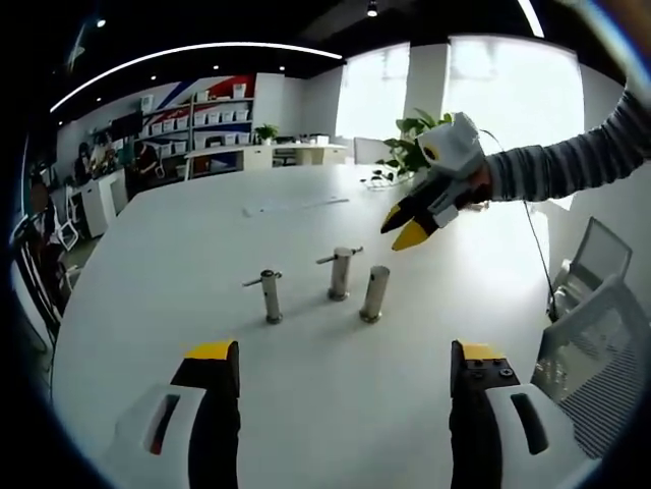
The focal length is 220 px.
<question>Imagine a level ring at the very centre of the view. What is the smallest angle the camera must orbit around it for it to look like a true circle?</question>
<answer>61 deg</answer>
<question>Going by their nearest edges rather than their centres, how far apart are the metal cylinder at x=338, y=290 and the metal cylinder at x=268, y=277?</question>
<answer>64 millimetres</answer>
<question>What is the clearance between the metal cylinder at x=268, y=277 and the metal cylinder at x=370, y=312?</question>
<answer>85 millimetres</answer>
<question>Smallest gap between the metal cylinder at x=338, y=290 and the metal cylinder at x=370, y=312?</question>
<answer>29 millimetres</answer>
